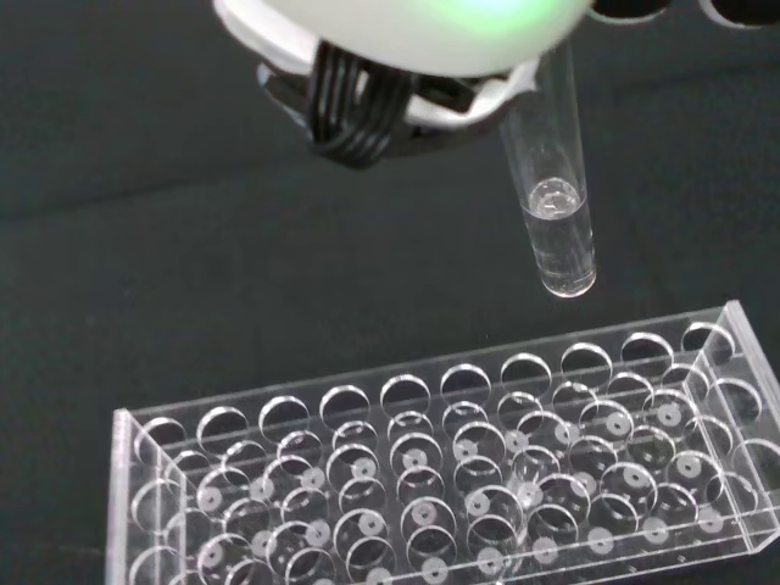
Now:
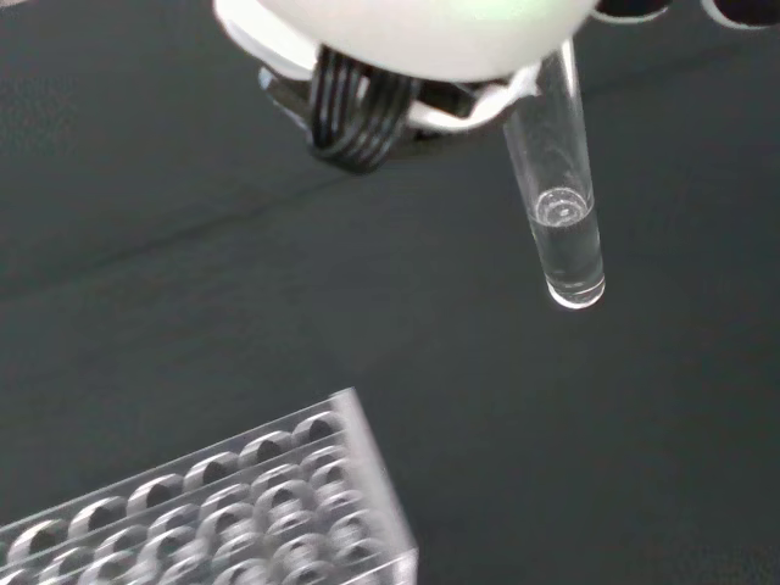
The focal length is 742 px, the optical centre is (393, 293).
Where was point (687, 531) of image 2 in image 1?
out of view
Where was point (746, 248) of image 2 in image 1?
out of view
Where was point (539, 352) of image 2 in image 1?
out of view
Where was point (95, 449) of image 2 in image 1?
[409, 320]
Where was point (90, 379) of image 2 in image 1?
[404, 251]
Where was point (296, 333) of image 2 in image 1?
[623, 240]
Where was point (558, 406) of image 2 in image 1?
out of view
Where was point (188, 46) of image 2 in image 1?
out of view
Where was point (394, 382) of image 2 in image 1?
hidden
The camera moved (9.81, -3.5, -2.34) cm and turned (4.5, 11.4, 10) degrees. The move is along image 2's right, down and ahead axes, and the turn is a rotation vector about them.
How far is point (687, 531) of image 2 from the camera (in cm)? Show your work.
In image 1: out of view, so can't triangulate
Depth by eye: about 37.9 cm
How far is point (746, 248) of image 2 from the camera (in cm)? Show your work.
In image 1: out of view, so can't triangulate
Depth by eye: about 48.7 cm
